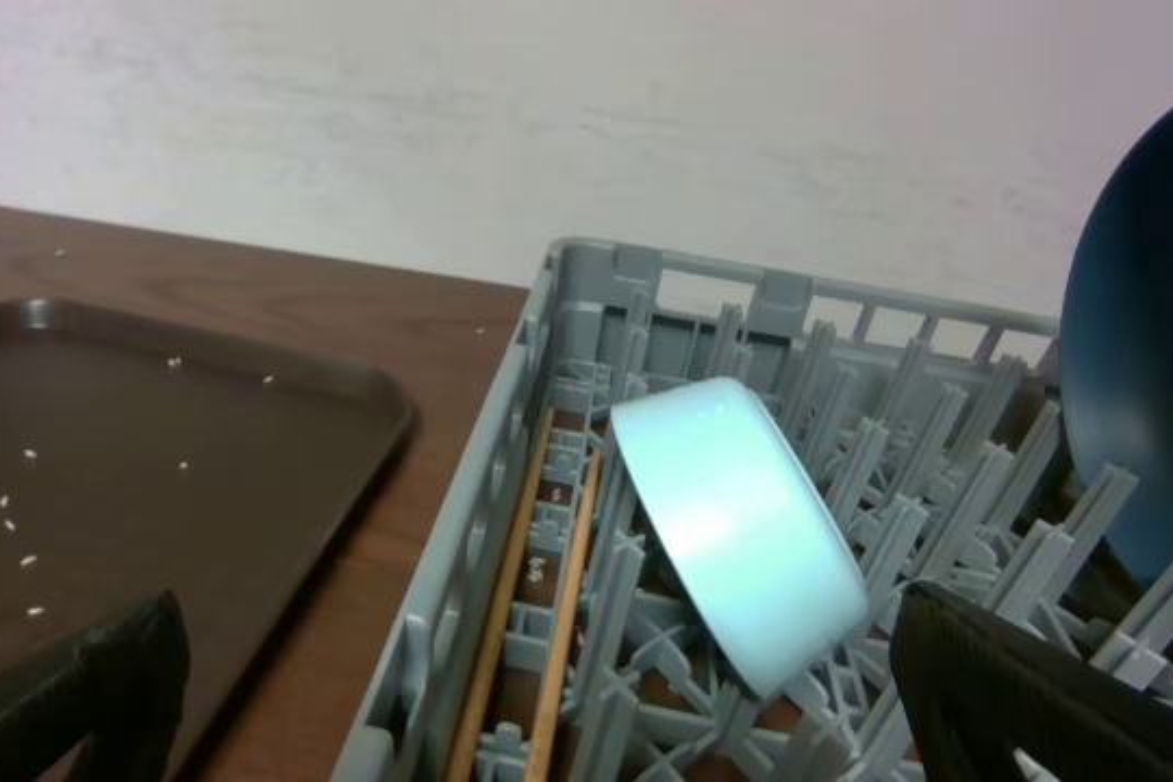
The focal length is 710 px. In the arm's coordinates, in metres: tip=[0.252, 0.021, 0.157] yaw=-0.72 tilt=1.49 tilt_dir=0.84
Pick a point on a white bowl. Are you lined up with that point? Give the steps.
White bowl: pixel (761, 555)
Spot straight below the gripper: below the image
Gap right in the image ≈ 0.075 m
Gap up in the image ≈ 0.098 m
Image right, in the arm's axes = (cos(yaw), sin(yaw)) = (cos(-0.72), sin(-0.72)) = (0.752, -0.659)
Image up, in the arm's axes = (-sin(yaw), cos(yaw)) = (0.659, 0.752)
Move = gap right · image right + gap up · image up = 0.075 · (0.752, -0.659) + 0.098 · (0.659, 0.752) = (0.121, 0.024) m
Target = tip + move = (0.252, 0.021) + (0.121, 0.024) = (0.373, 0.045) m
Length of the move = √(0.121² + 0.024²) = 0.123 m
Lined up (within 0.02 m)? 0.123 ≥ 0.02, so no
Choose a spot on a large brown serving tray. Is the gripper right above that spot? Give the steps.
Large brown serving tray: pixel (46, 379)
Spot straight below the gripper: below the image
Gap right in the image ≈ -0.276 m
Gap up in the image ≈ 0.295 m
Image right, in the arm's axes = (cos(yaw), sin(yaw)) = (cos(-0.72), sin(-0.72)) = (0.752, -0.659)
Image up, in the arm's axes = (-sin(yaw), cos(yaw)) = (0.659, 0.752)
Move = gap right · image right + gap up · image up = -0.276 · (0.752, -0.659) + 0.295 · (0.659, 0.752) = (-0.013, 0.404) m
Target = tip + move = (0.252, 0.021) + (-0.013, 0.404) = (0.239, 0.425) m
Length of the move = √((-0.013)² + 0.404²) = 0.404 m
Lined up (within 0.02 m)? 0.404 ≥ 0.02, so no
